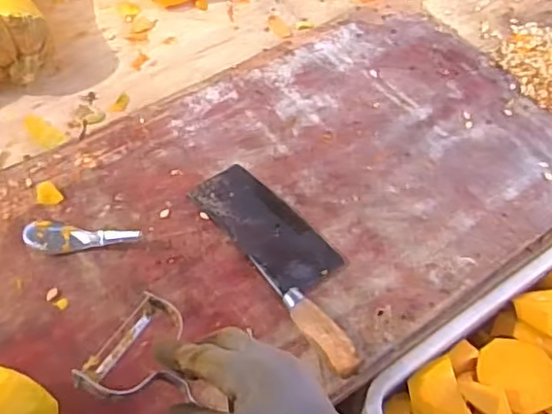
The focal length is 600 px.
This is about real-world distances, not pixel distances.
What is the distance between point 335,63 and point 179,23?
23.3 cm

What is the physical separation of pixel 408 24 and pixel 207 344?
24.83 inches

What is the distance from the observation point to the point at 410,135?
745 mm

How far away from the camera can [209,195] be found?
0.670 meters

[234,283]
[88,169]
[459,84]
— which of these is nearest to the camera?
[234,283]

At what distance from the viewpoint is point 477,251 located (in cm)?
66.0

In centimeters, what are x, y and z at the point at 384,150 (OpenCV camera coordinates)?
(13.0, -6.9, 72.5)

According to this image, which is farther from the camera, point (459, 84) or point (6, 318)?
point (459, 84)

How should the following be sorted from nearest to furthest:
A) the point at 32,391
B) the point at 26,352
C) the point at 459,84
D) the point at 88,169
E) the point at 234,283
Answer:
the point at 32,391 → the point at 26,352 → the point at 234,283 → the point at 88,169 → the point at 459,84

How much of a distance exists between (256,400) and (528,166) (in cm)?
51.3

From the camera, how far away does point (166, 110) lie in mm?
739

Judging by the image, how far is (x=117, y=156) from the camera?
69.1 centimetres

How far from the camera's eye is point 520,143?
0.754 meters

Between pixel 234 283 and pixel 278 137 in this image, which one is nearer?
pixel 234 283

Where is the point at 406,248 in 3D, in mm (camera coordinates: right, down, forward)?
(142, 45, 654)

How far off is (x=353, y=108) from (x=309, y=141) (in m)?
0.082

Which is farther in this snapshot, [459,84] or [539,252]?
[459,84]

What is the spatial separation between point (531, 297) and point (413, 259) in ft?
0.495

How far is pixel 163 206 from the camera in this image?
65.9cm

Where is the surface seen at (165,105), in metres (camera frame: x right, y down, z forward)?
(-0.138, -0.127, 0.746)

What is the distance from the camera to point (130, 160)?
2.260 ft

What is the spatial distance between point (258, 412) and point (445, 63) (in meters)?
0.607

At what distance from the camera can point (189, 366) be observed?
0.387m
